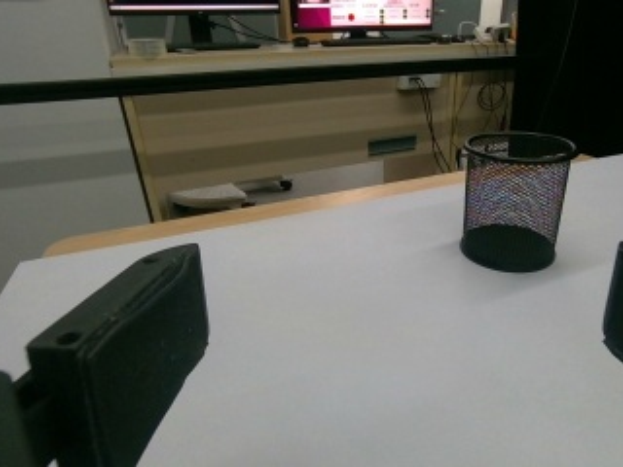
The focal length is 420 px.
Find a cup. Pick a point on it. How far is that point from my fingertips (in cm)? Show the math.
Where the fingertips would meet: pixel (395, 261), depth ~ 11.4 cm
Cup: pixel (516, 160), depth ~ 31.3 cm
Ahead = object depth - fingertip depth = 31.3 - 11.4 = 19.9 cm
Right of the fingertips ~ 10.7 cm
Down from the fingertips ~ -6.2 cm
Total distance = sqrt(ahead**2 + right**2 + down**2) = sqrt(19.9**2 + 10.7**2 + (-6.2)**2) = 23.4 cm
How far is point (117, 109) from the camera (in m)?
1.223
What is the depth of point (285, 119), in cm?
146.2
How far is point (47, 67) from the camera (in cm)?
114.0
